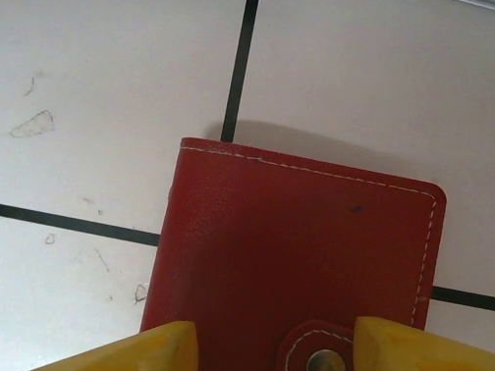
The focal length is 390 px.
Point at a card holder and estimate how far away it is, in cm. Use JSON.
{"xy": [296, 243], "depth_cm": 9.9}
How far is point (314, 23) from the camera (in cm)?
12.1
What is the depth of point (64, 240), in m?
0.125
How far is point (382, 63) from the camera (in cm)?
11.8
